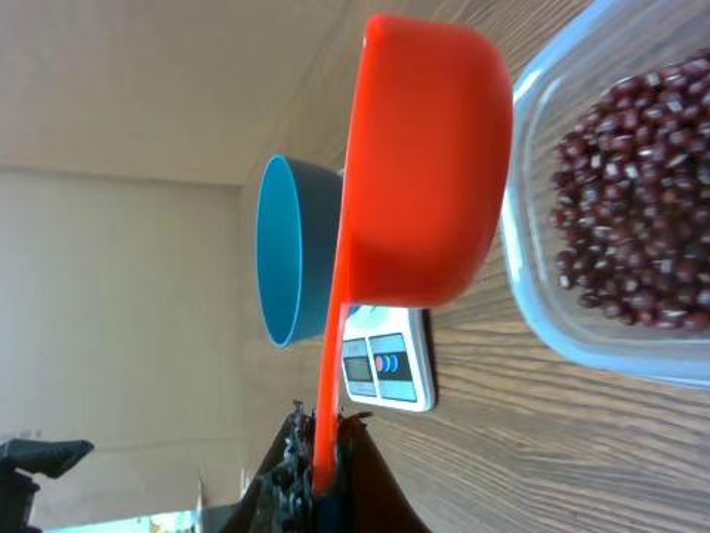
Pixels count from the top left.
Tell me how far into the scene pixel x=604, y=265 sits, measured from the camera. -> 7.1 inches
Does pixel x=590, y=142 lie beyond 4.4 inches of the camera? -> yes
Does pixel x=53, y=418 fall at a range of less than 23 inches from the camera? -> no
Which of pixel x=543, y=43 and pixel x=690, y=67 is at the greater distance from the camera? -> pixel x=543, y=43
